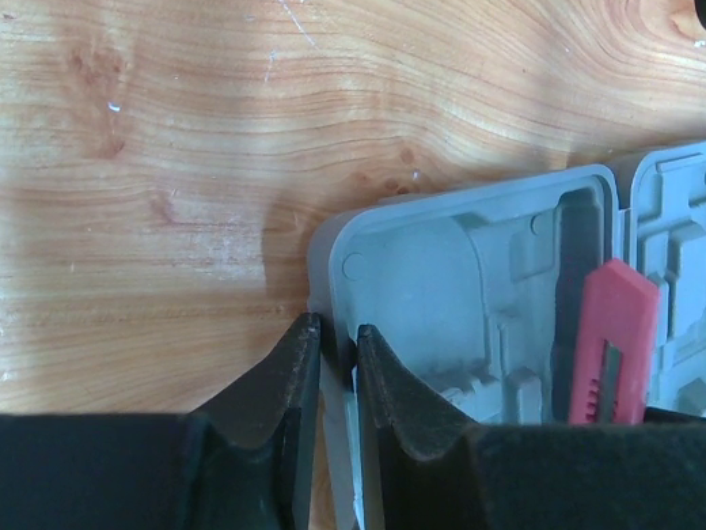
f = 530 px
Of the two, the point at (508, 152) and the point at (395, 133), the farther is the point at (508, 152).
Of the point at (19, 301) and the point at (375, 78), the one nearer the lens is the point at (19, 301).
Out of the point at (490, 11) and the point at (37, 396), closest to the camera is the point at (37, 396).
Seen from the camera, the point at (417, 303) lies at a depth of 17.5 cm.
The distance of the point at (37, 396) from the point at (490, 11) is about 17.8 cm.
